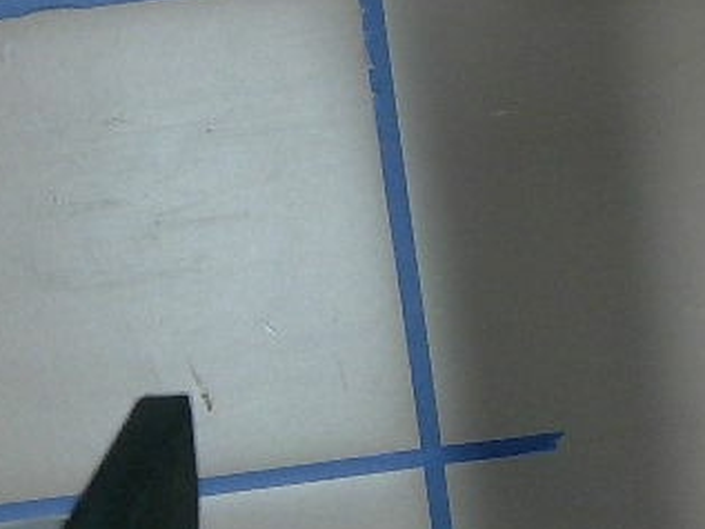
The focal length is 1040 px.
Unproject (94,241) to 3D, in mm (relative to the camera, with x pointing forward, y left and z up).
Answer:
(472, 114, 11)

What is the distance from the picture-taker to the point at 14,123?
45.4cm

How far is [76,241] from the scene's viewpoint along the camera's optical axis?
1.550ft

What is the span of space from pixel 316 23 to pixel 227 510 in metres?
0.239

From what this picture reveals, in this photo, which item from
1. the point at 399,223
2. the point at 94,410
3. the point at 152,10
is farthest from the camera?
the point at 94,410

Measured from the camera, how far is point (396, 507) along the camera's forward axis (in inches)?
20.30

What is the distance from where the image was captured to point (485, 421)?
498 millimetres

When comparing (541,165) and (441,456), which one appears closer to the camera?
(541,165)

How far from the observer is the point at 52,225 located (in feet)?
1.543

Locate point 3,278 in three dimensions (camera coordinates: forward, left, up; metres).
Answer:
(0.480, 0.155, -0.006)

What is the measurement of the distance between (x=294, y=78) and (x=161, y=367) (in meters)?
0.150

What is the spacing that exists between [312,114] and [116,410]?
16.9cm

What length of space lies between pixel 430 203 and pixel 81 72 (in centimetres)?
16.0

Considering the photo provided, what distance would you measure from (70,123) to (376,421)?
19.5 centimetres

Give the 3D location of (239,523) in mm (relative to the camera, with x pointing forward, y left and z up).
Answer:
(522, 54, -124)

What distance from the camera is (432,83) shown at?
0.440 metres

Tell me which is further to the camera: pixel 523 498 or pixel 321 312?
pixel 523 498

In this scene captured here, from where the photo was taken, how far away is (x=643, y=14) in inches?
16.78

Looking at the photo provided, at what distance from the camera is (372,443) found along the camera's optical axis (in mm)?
504

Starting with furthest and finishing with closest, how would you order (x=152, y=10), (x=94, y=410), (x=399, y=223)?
(x=94, y=410)
(x=399, y=223)
(x=152, y=10)

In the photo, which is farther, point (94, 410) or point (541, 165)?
point (94, 410)

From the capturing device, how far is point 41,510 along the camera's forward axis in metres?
0.522

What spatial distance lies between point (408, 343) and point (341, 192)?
7.9cm
